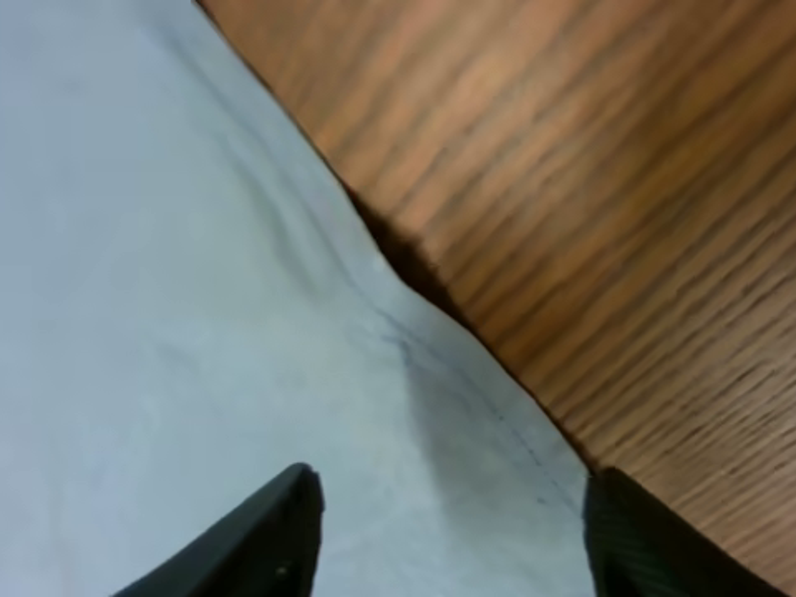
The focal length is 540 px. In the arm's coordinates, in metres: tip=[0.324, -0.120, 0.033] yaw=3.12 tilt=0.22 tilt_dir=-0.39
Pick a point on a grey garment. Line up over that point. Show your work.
Grey garment: at (184, 340)
Going straight down, the gripper lands at: (486, 383)
Error right in the image ≈ -0.086 m
Error up in the image ≈ 0.002 m
Image right, in the arm's axes = (cos(yaw), sin(yaw)) = (cos(3.12), sin(3.12)) = (-1.000, 0.022)
Image up, in the arm's axes = (-sin(yaw), cos(yaw)) = (-0.022, -1.000)
Move = error right · image right + error up · image up = -0.086 · (-1.000, 0.022) + 0.002 · (-0.022, -1.000) = (0.086, -0.004) m
Goal = tip + move = (0.324, -0.120) + (0.086, -0.004) = (0.410, -0.124) m
Length of the move = √(0.086² + (-0.004)²) = 0.086 m
Lined up before moving (within 0.02 m)? 0.086 ≥ 0.02, so no
